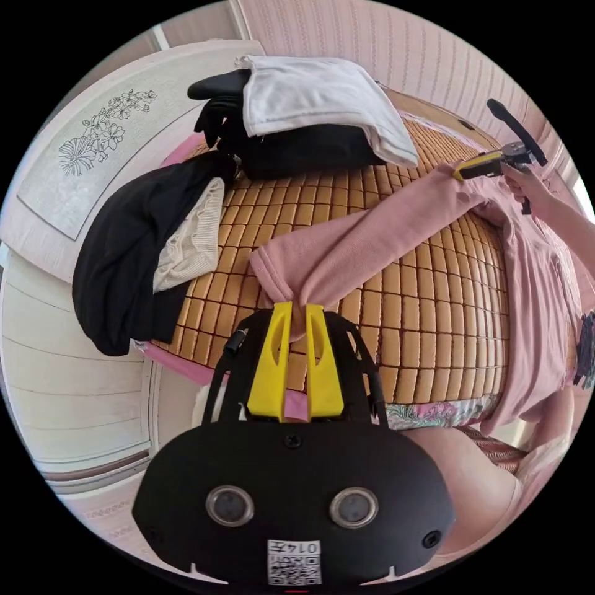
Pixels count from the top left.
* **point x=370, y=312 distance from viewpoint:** 18.6 centimeters
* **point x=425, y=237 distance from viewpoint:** 19.2 centimeters
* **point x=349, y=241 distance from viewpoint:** 19.6 centimeters
